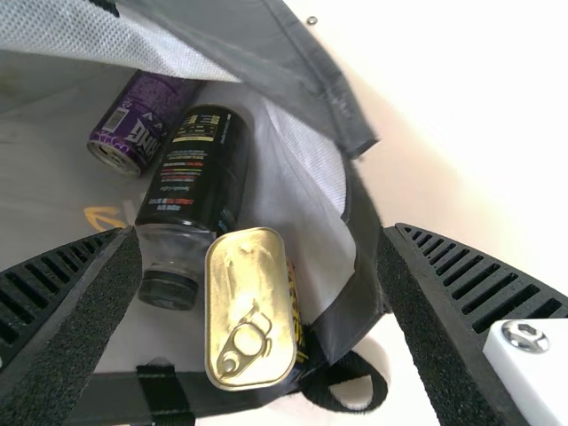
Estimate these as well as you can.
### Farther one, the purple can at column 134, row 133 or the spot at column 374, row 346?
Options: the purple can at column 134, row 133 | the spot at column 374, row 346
the purple can at column 134, row 133

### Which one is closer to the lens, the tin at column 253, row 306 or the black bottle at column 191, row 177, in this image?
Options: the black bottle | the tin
the tin

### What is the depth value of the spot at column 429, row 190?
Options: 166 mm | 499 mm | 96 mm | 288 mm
288 mm

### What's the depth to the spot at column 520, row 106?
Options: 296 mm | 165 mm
296 mm

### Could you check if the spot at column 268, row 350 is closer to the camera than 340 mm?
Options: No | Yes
Yes

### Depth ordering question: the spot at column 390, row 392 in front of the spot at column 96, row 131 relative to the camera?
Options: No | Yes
Yes

